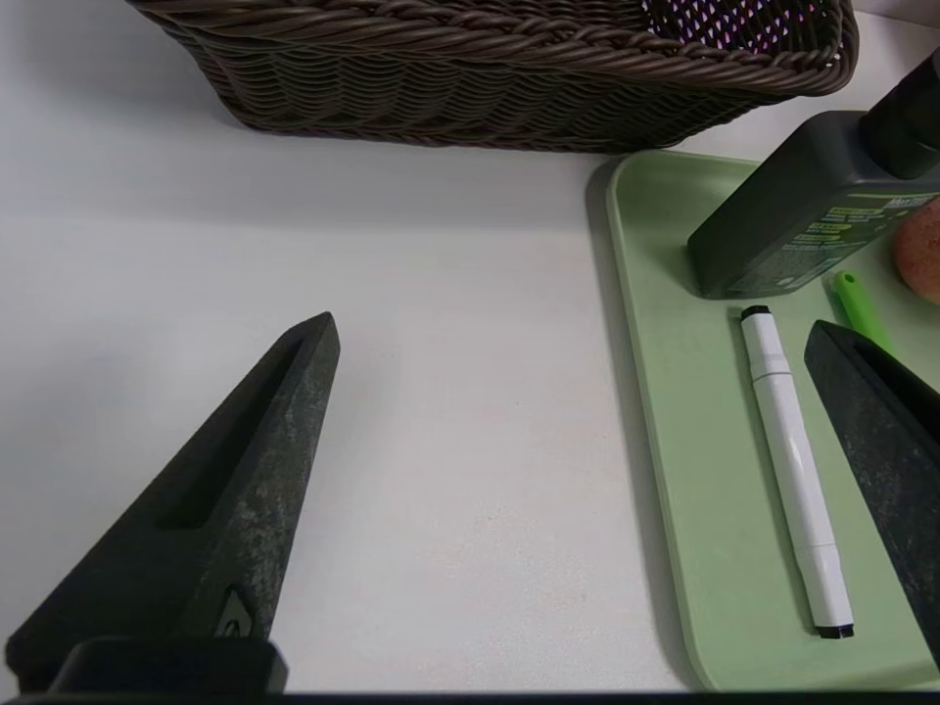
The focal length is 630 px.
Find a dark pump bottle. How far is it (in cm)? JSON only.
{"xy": [859, 167], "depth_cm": 23.4}
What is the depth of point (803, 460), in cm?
28.6
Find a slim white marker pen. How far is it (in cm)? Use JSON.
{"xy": [768, 360], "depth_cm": 30.3}
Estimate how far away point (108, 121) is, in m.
0.266
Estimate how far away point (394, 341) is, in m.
0.267
